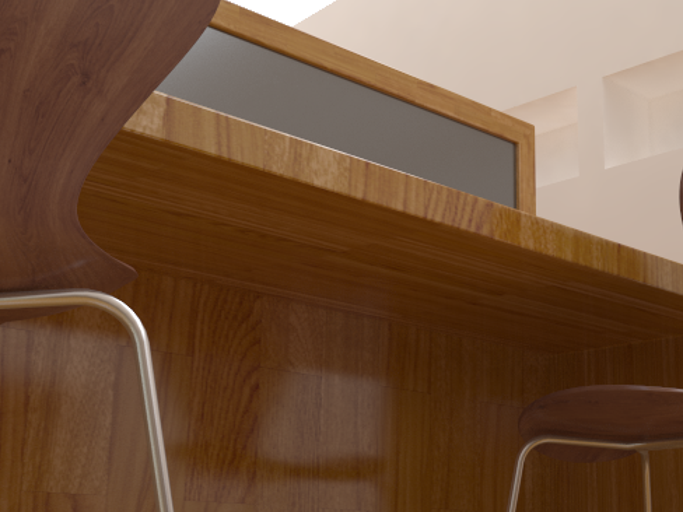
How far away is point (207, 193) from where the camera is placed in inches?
53.5

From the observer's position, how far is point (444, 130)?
2.24m

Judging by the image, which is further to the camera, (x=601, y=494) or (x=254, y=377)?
(x=601, y=494)

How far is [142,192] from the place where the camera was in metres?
1.36

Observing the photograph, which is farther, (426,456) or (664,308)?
(426,456)

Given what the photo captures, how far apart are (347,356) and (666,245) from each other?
136 centimetres

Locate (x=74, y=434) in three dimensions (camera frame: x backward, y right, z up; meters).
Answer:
(-1.59, -0.33, -0.22)

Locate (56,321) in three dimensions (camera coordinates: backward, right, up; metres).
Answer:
(-1.60, -0.36, -0.08)

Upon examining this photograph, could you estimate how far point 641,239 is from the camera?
308 centimetres

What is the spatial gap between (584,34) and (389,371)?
1694 millimetres

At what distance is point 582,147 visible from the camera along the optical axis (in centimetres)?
328

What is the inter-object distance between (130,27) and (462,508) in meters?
1.28

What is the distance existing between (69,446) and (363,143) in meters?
0.76

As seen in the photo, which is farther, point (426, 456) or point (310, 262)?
point (426, 456)

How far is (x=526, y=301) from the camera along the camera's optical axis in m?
1.83

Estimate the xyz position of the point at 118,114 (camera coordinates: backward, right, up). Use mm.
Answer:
(-946, -165, 106)

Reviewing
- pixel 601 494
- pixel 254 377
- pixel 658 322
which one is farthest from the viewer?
pixel 601 494

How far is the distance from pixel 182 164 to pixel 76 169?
0.35 metres

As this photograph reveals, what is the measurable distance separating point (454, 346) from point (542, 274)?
446 mm

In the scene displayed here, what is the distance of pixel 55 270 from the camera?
3.03 feet

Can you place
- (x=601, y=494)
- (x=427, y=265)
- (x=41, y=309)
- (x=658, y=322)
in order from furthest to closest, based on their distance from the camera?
(x=601, y=494)
(x=658, y=322)
(x=427, y=265)
(x=41, y=309)

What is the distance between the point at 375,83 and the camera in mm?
2127

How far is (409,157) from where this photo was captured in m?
2.16
